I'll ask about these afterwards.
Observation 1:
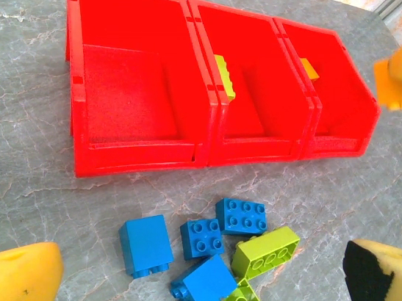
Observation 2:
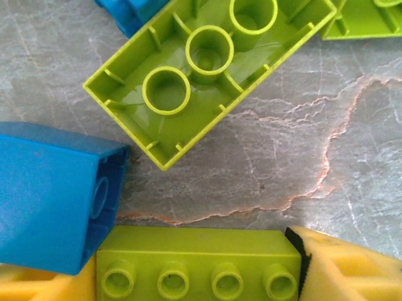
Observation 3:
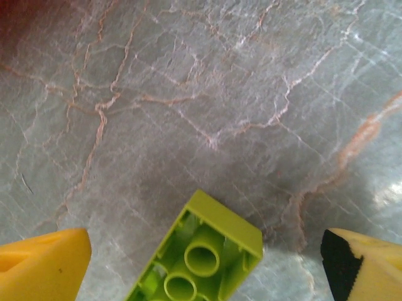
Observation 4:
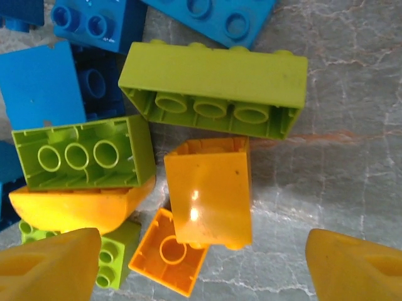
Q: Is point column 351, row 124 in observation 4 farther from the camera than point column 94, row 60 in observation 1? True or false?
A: False.
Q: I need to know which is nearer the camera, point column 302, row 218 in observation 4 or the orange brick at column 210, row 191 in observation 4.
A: The orange brick at column 210, row 191 in observation 4.
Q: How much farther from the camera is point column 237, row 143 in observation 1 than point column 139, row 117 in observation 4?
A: 17.6 centimetres.
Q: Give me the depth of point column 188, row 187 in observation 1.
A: 29.8 centimetres.
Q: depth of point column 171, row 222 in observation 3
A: 11.4 centimetres.
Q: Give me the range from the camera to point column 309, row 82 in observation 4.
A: 10.7 centimetres.
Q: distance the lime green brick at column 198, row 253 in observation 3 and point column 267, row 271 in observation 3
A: 3.4 centimetres.
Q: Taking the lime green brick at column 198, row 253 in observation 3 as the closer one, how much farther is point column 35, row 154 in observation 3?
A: 2.9 centimetres.
